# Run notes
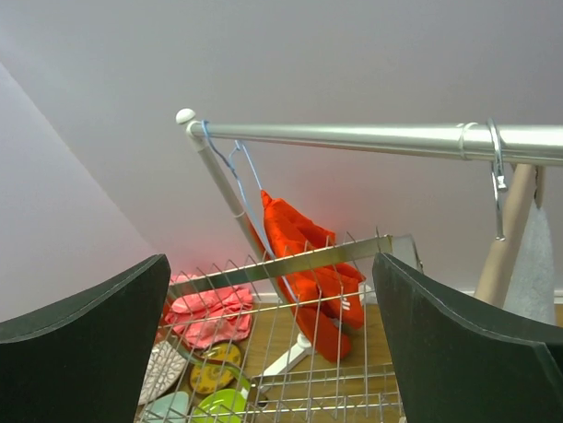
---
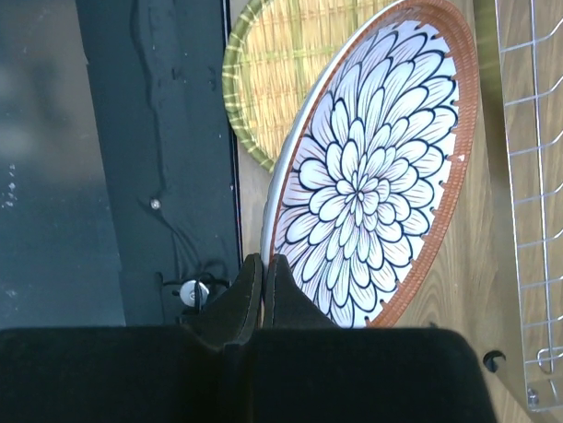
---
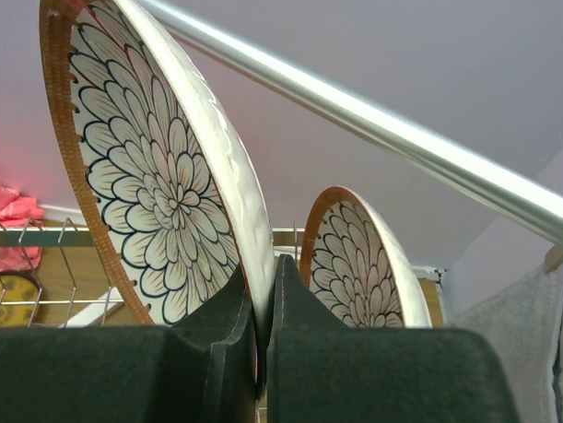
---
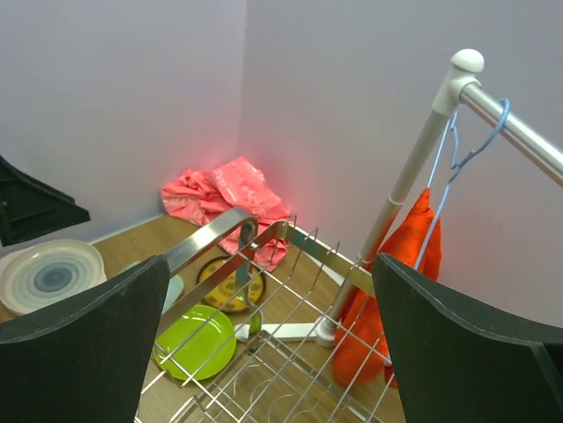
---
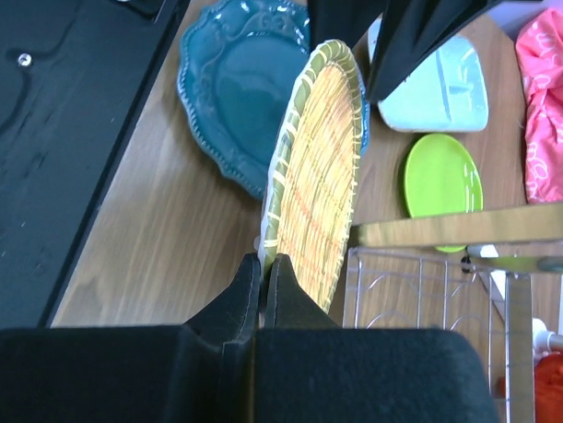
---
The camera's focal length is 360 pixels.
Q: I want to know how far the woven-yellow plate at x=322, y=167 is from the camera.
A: 19.8cm
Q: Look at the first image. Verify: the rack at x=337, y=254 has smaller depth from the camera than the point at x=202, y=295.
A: yes
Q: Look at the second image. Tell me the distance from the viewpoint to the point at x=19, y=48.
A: 31.7cm
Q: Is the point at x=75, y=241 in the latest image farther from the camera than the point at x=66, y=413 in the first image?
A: yes
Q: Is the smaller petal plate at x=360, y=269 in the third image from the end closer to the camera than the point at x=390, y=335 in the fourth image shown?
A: no
